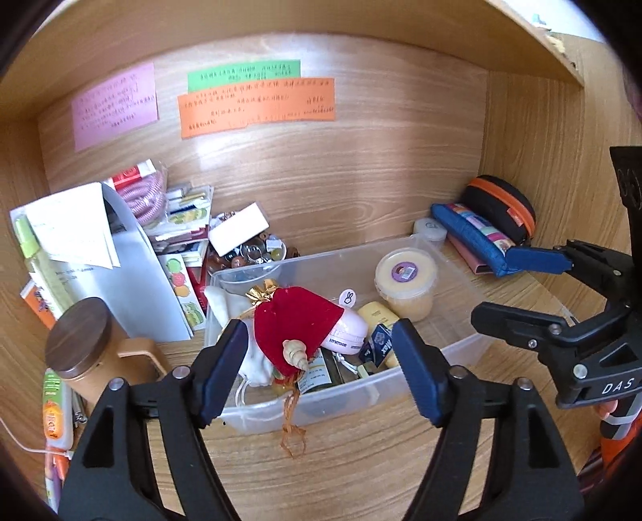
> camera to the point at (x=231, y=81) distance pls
Depth: 234 mm.
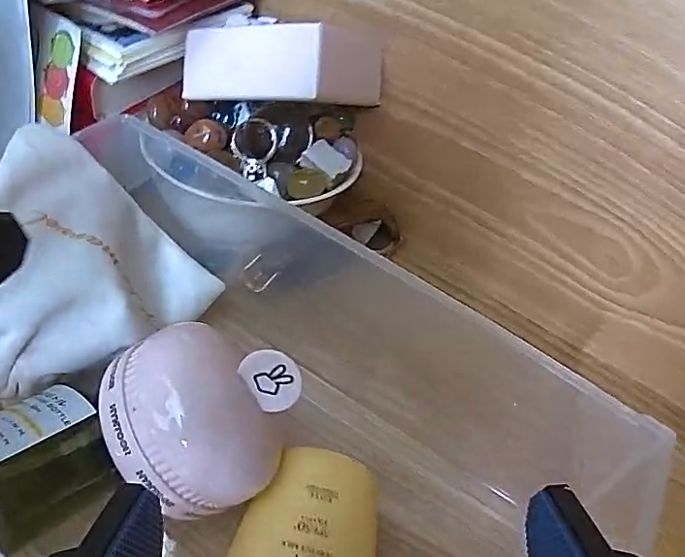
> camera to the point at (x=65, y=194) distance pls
Depth: 202 mm.
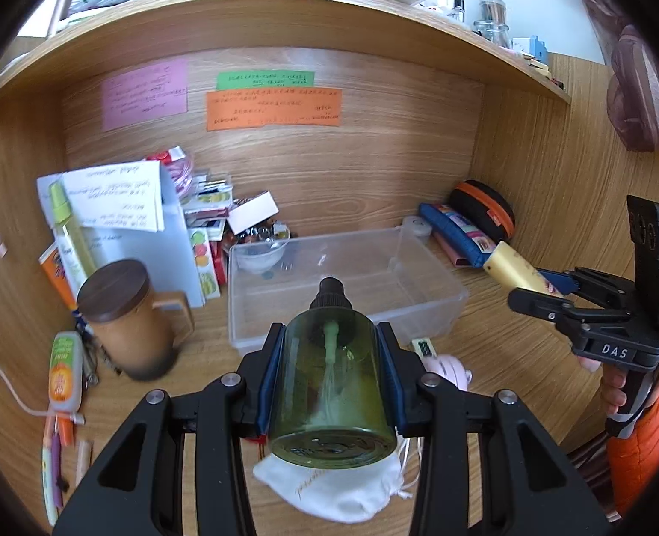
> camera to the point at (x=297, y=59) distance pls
Depth: 295 mm.
